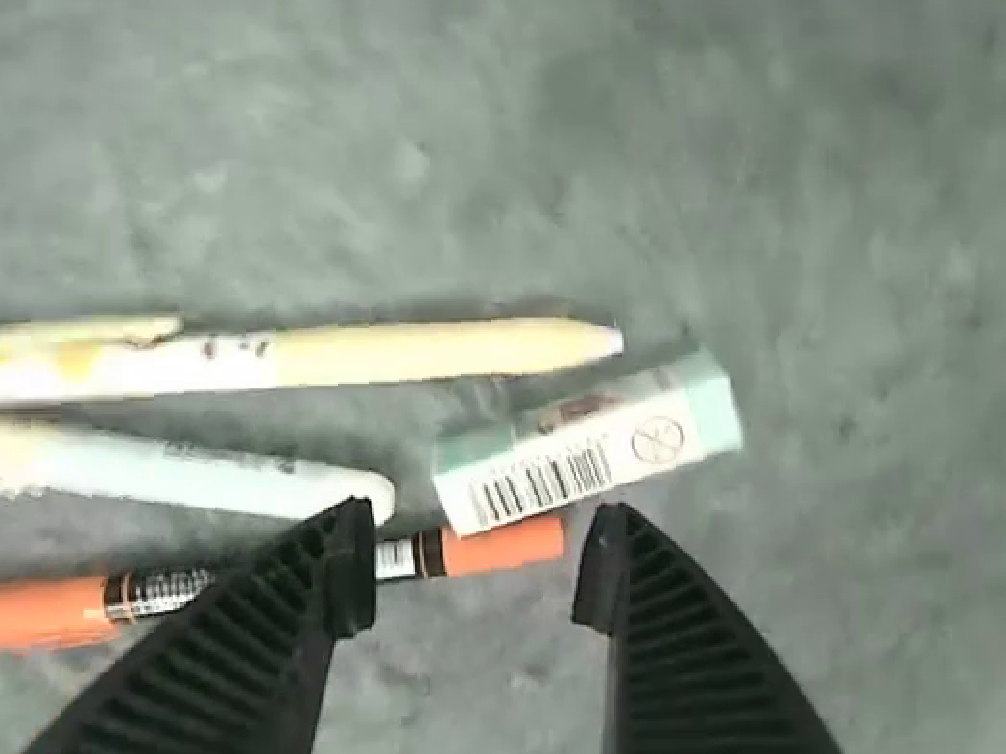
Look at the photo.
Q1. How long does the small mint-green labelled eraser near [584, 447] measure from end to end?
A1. 6.1 cm

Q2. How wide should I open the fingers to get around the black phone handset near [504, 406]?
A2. Black phone handset not found

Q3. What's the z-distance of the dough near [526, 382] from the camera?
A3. Not found

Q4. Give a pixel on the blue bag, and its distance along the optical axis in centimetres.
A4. Not in frame

